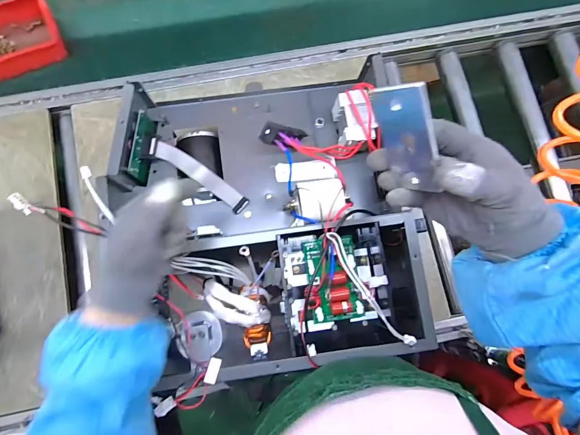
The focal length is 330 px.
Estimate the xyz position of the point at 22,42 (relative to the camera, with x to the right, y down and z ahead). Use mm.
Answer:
(-596, -389, 705)

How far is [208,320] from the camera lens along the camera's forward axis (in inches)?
19.62

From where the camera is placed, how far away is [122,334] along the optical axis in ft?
0.95

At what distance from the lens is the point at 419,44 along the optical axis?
2.596ft

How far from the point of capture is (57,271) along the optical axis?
25.36 inches

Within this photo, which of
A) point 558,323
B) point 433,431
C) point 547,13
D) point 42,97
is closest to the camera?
point 433,431

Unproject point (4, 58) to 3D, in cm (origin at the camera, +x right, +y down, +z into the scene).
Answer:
(-61.3, -34.1, 67.8)

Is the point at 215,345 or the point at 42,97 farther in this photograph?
the point at 42,97

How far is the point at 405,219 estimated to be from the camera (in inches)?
18.23

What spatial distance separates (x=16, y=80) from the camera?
0.71m

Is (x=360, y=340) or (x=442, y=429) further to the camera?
(x=360, y=340)

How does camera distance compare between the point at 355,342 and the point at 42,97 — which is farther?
the point at 42,97

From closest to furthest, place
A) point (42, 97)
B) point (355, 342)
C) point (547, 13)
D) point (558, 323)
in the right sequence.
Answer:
point (558, 323)
point (355, 342)
point (42, 97)
point (547, 13)

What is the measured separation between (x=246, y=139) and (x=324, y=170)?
14.1cm

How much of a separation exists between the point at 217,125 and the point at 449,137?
1.249 feet

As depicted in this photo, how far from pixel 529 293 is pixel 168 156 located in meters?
0.49

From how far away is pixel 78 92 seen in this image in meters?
0.71

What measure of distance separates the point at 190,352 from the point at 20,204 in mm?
298

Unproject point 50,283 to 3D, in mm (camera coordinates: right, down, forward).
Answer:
(-483, 133, 642)

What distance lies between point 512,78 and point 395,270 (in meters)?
0.65

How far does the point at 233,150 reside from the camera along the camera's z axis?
55.3cm

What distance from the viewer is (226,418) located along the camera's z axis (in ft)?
1.73

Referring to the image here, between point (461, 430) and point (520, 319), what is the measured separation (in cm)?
12.1
